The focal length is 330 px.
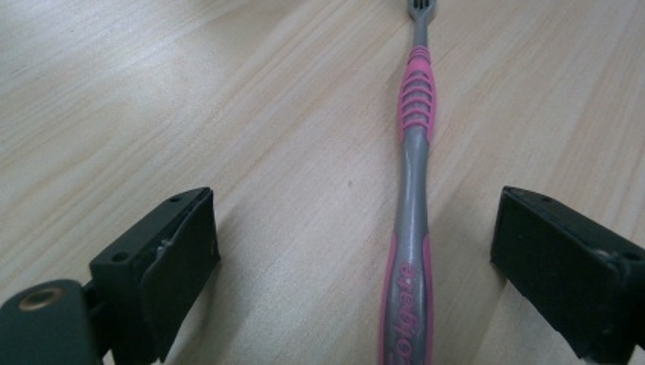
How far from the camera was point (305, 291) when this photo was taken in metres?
0.100

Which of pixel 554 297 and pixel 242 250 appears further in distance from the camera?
pixel 242 250

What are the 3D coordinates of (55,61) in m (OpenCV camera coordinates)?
(-0.115, -0.052, 0.141)

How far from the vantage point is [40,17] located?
154 millimetres

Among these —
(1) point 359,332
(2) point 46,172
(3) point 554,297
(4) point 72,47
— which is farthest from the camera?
(4) point 72,47

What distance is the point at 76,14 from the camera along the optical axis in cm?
15.6

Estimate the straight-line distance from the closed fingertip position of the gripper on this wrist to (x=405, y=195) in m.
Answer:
0.019

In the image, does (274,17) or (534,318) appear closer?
(534,318)

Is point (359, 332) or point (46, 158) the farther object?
point (46, 158)

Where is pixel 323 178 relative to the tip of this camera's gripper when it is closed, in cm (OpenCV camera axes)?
(-0.9, -0.9, 0.4)

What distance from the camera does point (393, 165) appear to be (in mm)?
121

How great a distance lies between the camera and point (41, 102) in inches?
5.11

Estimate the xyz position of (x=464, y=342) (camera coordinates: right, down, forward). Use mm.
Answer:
(41, 46, 95)

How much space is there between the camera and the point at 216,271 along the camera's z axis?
0.337 ft

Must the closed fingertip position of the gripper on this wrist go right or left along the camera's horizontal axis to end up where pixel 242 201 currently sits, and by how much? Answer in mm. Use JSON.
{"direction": "left", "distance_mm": 37}

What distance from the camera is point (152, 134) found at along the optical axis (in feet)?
0.405

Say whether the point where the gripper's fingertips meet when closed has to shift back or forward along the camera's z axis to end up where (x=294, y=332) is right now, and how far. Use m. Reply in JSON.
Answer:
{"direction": "back", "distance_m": 0.019}

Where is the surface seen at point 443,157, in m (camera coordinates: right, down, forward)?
(0.044, -0.009, 0.120)

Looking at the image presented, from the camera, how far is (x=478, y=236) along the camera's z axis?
10.7cm

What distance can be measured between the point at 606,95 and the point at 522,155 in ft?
0.170

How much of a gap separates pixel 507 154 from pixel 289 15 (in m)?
0.115

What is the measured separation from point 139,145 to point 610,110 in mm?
184

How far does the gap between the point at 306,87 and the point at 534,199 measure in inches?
3.62

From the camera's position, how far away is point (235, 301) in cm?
9.8

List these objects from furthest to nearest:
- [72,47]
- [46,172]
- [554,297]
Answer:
[72,47] > [46,172] > [554,297]

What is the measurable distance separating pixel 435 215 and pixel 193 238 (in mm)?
75

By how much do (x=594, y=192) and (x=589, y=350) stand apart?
0.075 metres
